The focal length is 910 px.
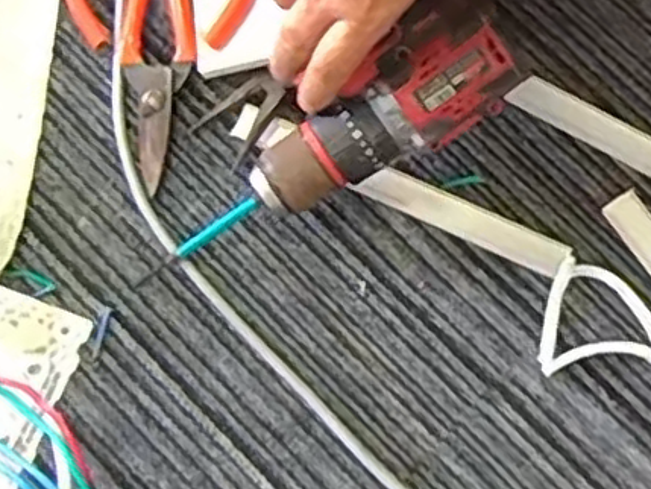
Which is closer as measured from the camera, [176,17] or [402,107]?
[402,107]

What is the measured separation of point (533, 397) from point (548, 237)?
0.090 metres

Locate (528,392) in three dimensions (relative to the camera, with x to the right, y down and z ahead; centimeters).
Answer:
(11.3, 8.2, 51.1)

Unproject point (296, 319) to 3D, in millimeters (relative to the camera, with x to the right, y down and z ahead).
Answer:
(-16, 42, 510)

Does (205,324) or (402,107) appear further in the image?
(205,324)

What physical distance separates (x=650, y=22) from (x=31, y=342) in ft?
1.305

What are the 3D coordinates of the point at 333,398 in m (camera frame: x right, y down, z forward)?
(0.004, 0.086, 0.506)

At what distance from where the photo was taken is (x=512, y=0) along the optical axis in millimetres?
545

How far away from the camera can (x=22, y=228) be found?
0.504 m

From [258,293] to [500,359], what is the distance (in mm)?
140

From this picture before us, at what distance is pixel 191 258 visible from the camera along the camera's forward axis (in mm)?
509

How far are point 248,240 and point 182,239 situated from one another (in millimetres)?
37

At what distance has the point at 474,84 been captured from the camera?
45.8cm

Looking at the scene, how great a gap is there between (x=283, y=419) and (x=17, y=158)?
211mm

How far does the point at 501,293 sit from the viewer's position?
51.7cm

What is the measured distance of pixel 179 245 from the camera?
50.8cm

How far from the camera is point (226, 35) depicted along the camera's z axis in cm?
52.1

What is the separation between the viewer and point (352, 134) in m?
0.466

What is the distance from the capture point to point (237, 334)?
506 millimetres

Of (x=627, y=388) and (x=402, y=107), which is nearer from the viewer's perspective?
(x=402, y=107)
